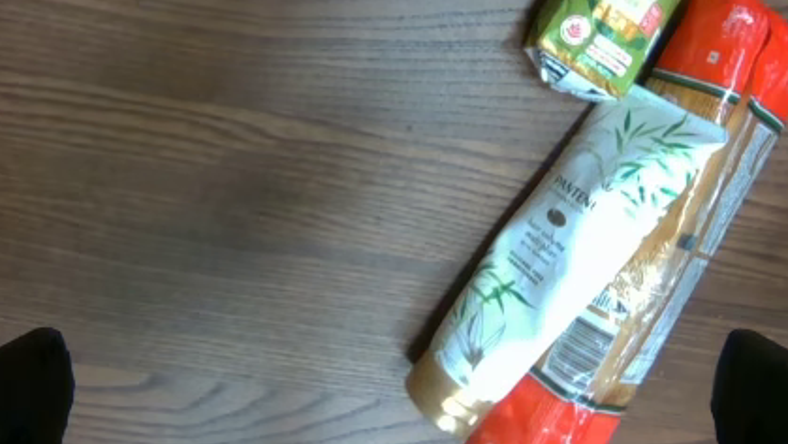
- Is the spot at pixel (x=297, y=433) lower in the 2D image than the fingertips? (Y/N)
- Y
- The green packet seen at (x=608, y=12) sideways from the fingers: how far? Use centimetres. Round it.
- right 11 centimetres
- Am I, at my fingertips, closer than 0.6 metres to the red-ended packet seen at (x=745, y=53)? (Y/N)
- Y
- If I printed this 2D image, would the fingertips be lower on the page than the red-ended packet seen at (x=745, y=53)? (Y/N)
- Y
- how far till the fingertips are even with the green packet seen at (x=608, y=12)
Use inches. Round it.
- 9 inches
